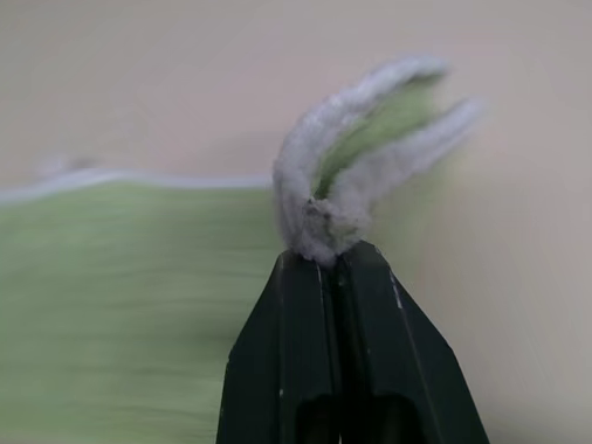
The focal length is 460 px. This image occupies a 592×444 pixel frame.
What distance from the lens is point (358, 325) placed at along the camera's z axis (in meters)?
0.067

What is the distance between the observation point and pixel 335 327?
0.073m

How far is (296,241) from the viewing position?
81mm

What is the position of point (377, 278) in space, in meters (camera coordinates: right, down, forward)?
(0.013, 0.009, 0.074)

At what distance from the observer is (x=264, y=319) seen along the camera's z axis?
2.79 inches

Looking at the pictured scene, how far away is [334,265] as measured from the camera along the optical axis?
7.9 cm

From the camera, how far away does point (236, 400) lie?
0.197ft

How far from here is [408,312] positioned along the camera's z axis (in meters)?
0.070

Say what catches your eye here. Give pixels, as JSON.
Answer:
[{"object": "towel", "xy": [97, 296]}]

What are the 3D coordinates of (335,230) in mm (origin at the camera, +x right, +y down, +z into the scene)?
(7, 2, 82)

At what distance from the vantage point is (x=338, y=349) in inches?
2.79
